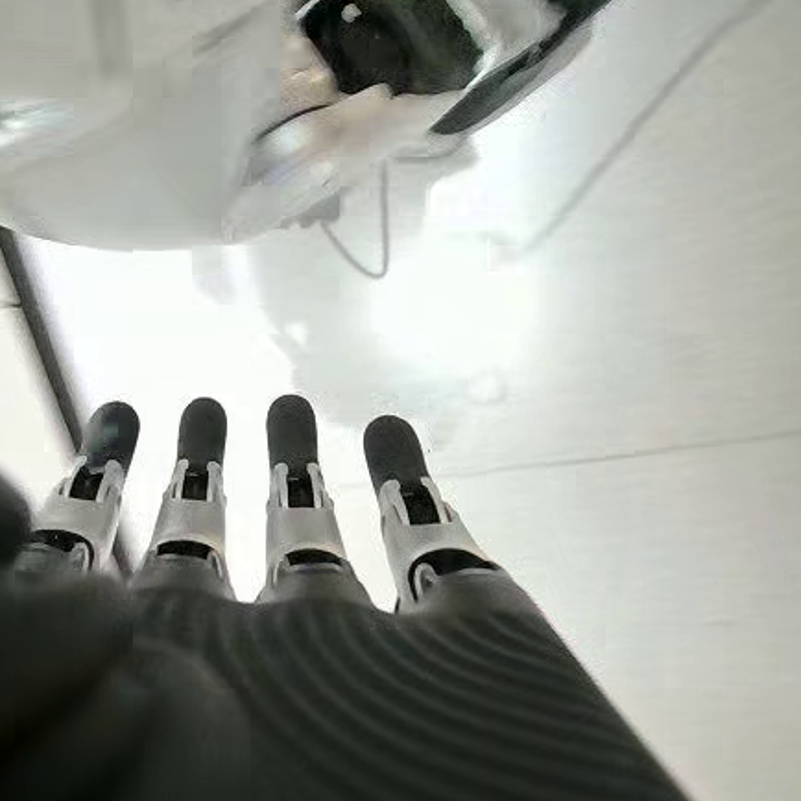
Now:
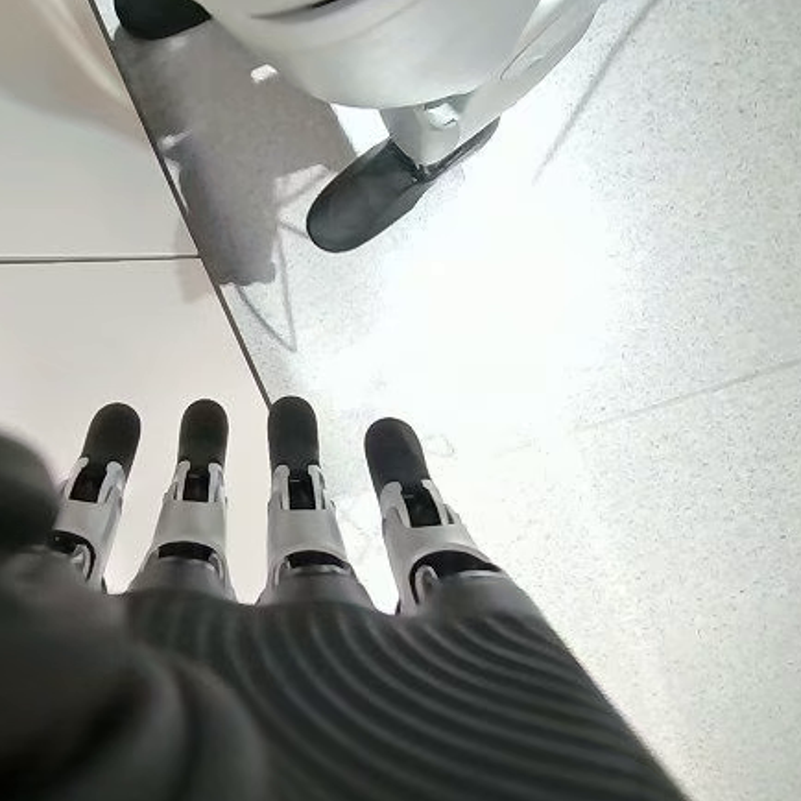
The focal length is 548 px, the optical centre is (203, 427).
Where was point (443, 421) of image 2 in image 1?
[246, 460]
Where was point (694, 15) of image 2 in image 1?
[466, 163]
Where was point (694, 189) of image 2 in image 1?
[449, 310]
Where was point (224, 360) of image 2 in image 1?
[37, 395]
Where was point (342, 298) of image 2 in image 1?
[175, 345]
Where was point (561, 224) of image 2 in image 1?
[346, 318]
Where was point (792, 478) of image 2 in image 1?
[503, 556]
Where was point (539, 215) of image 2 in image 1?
[330, 308]
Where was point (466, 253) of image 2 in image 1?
[272, 328]
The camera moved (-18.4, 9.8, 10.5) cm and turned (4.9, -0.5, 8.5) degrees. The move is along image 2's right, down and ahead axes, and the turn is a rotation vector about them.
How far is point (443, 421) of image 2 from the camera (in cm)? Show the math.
Same point in image 1: (246, 460)
Lens distortion: small
Corrected for the turn = (246, 460) rotated by (-4.9, 0.5, -8.5) degrees = (259, 500)
Disparity in x = 259 - 443 = -184 px
Pixels from centre = 259 - 203 = 56 px
Depth = (focal length · move right - pixels from centre · move ahead) / disparity = (548 · (-18.4) - 56 · 10.5) / (-184) = (-10083.2 - 588) / (-184) = -10671.2 / (-184) = 58.0 cm
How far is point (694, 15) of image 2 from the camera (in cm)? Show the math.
Same point in image 1: (466, 163)
Lens distortion: too large to triangulate
Depth ≈ 43.2 cm
